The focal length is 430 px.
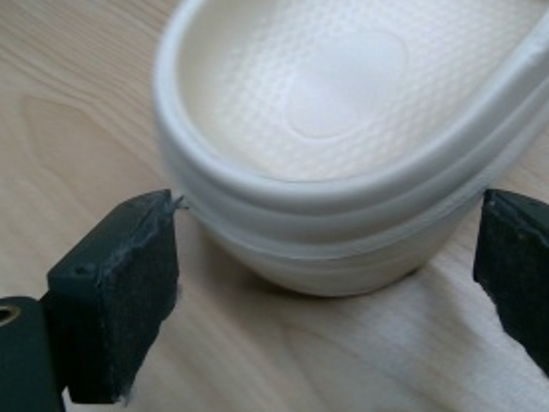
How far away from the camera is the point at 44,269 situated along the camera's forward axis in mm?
132

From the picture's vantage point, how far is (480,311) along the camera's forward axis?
11.2cm

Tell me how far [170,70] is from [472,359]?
0.101 metres

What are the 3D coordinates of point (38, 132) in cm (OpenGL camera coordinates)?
(-8.3, 2.6, -15.5)

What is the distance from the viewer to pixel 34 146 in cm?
15.3

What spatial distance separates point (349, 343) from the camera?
11.2 centimetres

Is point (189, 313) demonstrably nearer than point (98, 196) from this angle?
Yes

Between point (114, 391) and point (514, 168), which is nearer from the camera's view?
point (114, 391)

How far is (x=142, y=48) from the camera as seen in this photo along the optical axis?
0.553 feet

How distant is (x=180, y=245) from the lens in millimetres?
130

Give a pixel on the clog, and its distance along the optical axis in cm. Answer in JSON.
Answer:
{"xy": [368, 104], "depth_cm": 11.6}

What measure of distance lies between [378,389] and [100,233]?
0.247ft

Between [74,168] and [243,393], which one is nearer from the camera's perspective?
[243,393]

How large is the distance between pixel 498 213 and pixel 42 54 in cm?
17.4

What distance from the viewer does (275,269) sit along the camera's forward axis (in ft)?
0.358

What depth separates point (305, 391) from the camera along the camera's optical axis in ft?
0.354

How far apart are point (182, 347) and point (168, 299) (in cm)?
3.3

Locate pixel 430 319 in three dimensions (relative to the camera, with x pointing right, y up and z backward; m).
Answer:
(0.041, -0.030, -0.113)
